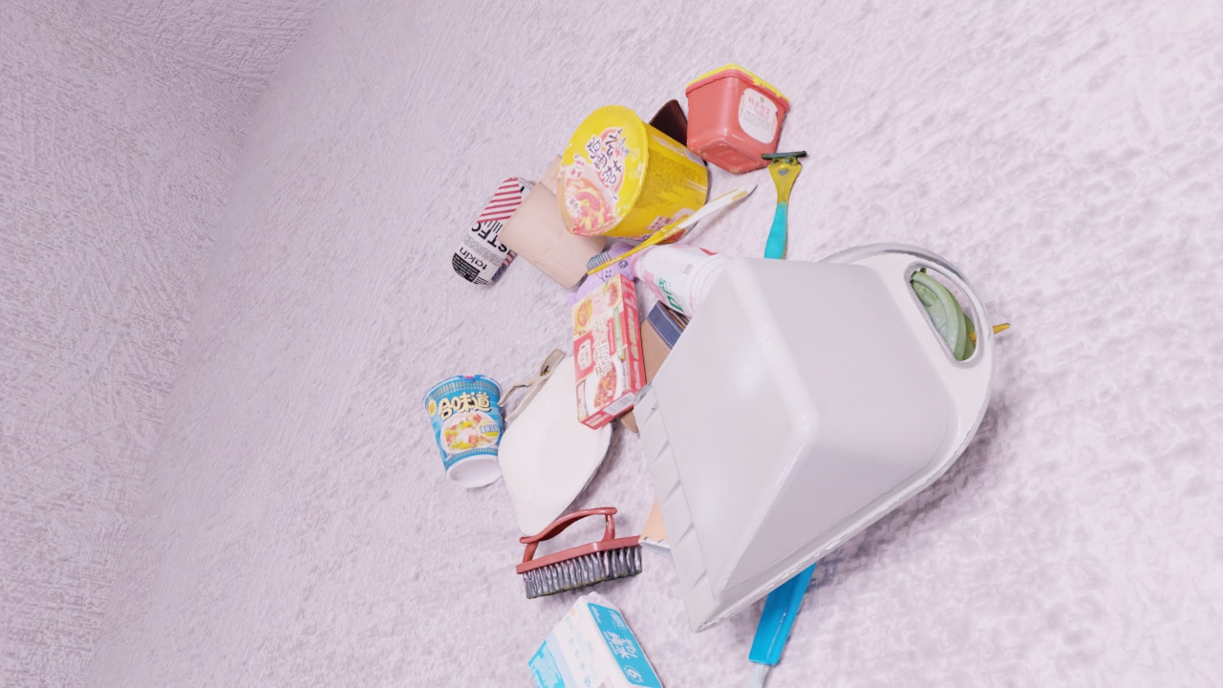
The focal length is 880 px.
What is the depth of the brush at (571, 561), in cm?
83.8
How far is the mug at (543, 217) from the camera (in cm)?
102.4
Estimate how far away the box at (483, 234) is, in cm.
120.9
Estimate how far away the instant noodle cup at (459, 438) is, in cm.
104.6
